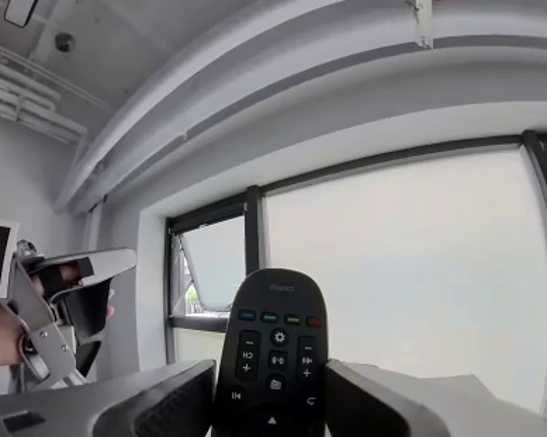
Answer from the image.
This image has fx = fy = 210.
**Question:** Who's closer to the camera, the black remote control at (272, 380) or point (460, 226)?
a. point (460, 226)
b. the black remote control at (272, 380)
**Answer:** b

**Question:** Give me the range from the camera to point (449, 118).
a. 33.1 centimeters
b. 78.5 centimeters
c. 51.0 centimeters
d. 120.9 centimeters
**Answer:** b

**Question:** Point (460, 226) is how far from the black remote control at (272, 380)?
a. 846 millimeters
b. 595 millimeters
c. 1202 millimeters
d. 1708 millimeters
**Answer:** c

